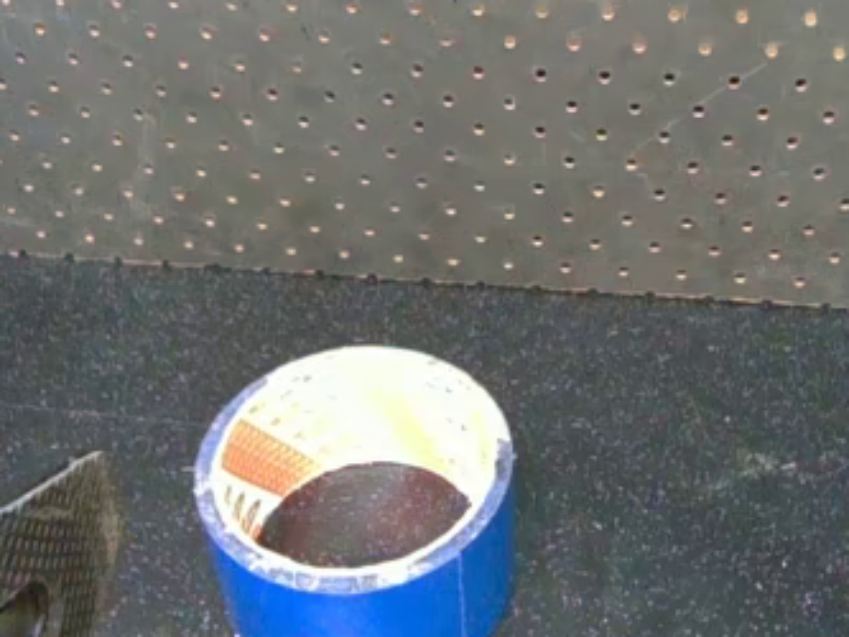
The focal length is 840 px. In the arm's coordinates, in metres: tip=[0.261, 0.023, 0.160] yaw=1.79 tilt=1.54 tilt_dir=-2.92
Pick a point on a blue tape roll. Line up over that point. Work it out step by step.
Blue tape roll: pixel (416, 605)
Spot straight below the gripper: below the image
Gap right in the image ≈ -0.024 m
Gap up in the image ≈ 0.063 m
Image right, in the arm's axes = (cos(yaw), sin(yaw)) = (cos(1.79), sin(1.79)) = (-0.217, 0.976)
Image up, in the arm's axes = (-sin(yaw), cos(yaw)) = (-0.976, -0.217)
Move = gap right × image right + gap up × image up = -0.024 × (-0.217, 0.976) + 0.063 × (-0.976, -0.217) = (-0.056, -0.037) m
Target = tip + move = (0.261, 0.023) + (-0.056, -0.037) = (0.205, -0.014) m
Distance to move = √((-0.056)² + (-0.037)²) = 0.067 m
Already lined up (within 0.02 m)? 0.067 ≥ 0.02, so no
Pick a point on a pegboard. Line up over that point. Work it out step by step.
Pegboard: pixel (814, 21)
Spot straight below the gripper: below the image
Gap right in the image ≈ 0.113 m
Gap up in the image ≈ 0.236 m
Image right, in the arm's axes = (cos(yaw), sin(yaw)) = (cos(1.79), sin(1.79)) = (-0.217, 0.976)
Image up, in the arm's axes = (-sin(yaw), cos(yaw)) = (-0.976, -0.217)
Move = gap right × image right + gap up × image up = 0.113 × (-0.217, 0.976) + 0.236 × (-0.976, -0.217) = (-0.255, 0.059) m
Target = tip + move = (0.261, 0.023) + (-0.255, 0.059) = (0.006, 0.082) m
Distance to move = √((-0.255)² + 0.059²) = 0.262 m
Already lined up (within 0.02 m)? 0.262 ≥ 0.02, so no
